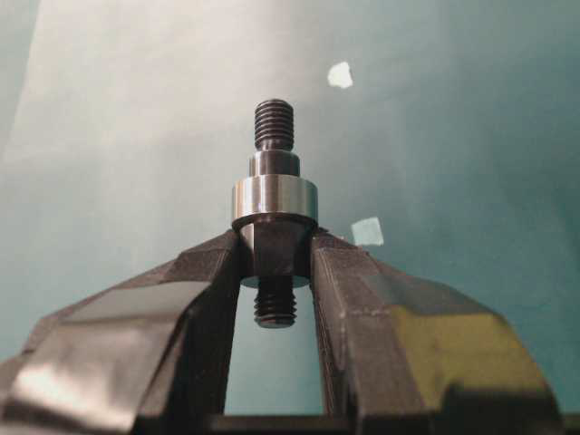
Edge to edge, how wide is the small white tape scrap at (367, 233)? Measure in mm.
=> 11 mm
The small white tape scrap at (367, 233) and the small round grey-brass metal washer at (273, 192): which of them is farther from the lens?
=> It's the small white tape scrap.
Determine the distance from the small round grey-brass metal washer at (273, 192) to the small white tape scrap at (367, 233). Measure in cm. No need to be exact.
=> That's roughly 8 cm.
